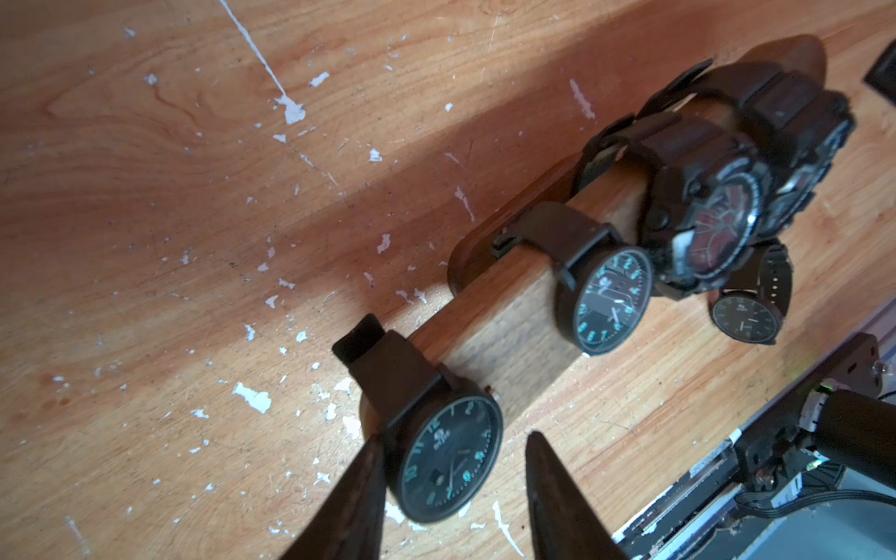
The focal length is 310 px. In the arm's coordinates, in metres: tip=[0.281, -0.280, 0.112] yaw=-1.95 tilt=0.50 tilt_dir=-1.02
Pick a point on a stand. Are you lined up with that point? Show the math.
Stand: pixel (514, 339)
Where the gripper would land: (453, 448)
Gap right in the picture ≈ 0.025 m
Gap up in the picture ≈ 0.027 m
Picture right, in the arm's axes = (cos(yaw), sin(yaw)) = (cos(-1.95), sin(-1.95)) = (-0.370, -0.929)
Picture up, in the arm's axes = (-sin(yaw), cos(yaw)) = (0.929, -0.370)
Move = gap right · picture right + gap up · picture up = 0.025 · (-0.370, -0.929) + 0.027 · (0.929, -0.370) = (0.016, -0.033) m
Target = tip + move = (0.281, -0.280) + (0.016, -0.033) = (0.297, -0.313) m
Distance to move = √(0.016² + (-0.033)²) = 0.037 m
Lined up (within 0.02 m)? 0.037 ≥ 0.02, so no
